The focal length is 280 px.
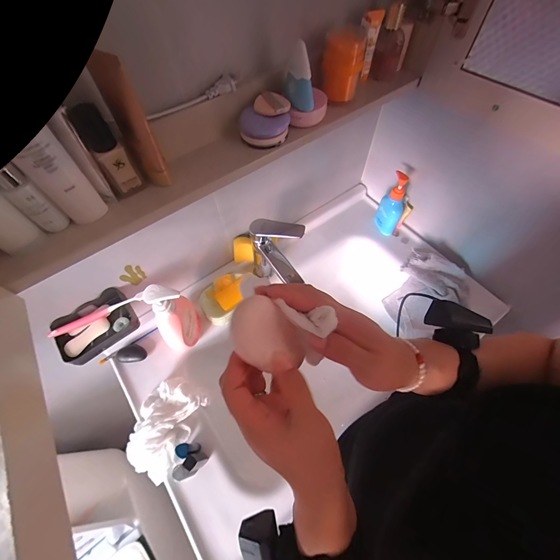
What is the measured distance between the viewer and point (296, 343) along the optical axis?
0.863ft

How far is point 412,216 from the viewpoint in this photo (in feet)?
2.445

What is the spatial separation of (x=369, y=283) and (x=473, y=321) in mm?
480

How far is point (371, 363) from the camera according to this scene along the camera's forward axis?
0.776 ft

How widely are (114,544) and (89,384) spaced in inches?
17.97

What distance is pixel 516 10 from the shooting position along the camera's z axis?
374 mm

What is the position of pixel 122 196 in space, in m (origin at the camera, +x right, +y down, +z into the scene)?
(-0.208, -0.111, 0.365)

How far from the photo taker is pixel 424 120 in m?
0.571

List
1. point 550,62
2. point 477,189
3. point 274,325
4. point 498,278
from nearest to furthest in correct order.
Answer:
point 274,325
point 550,62
point 477,189
point 498,278

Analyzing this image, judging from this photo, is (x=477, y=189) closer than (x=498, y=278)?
Yes

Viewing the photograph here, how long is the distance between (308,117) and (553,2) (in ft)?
1.076

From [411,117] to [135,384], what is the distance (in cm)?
82.1

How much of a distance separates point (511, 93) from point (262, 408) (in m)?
0.566

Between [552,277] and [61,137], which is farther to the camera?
[552,277]

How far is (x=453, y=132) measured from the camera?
1.758 ft

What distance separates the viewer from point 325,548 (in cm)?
21.3

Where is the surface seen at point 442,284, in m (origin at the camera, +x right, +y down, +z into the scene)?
(0.398, 0.011, 0.681)

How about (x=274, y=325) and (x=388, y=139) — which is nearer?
(x=274, y=325)

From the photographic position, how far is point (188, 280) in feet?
2.215

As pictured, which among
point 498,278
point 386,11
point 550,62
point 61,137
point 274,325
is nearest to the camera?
point 274,325

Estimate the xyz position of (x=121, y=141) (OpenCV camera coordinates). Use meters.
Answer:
(-0.193, -0.170, 0.339)

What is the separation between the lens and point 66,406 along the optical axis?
85.0 centimetres

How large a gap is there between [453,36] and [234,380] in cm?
59.6
